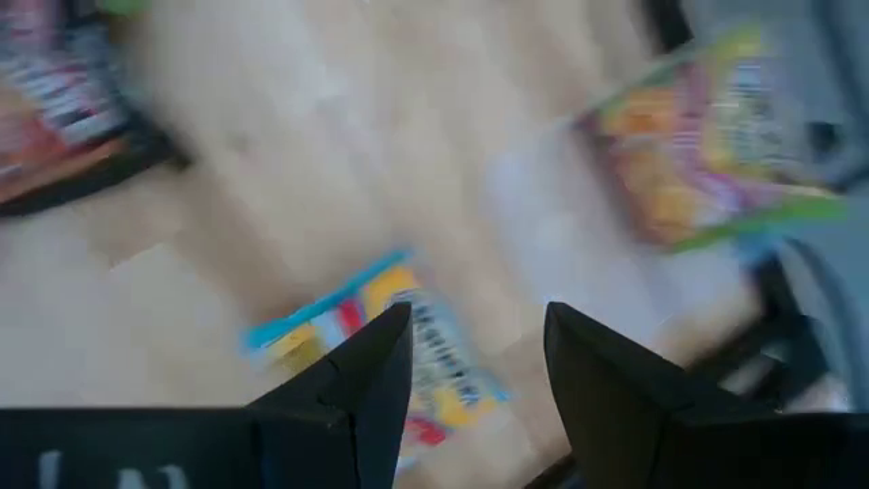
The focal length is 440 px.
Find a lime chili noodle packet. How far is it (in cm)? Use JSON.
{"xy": [701, 151], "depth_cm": 27.8}
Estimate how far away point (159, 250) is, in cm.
26.8
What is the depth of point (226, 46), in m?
0.27
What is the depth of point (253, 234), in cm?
28.0
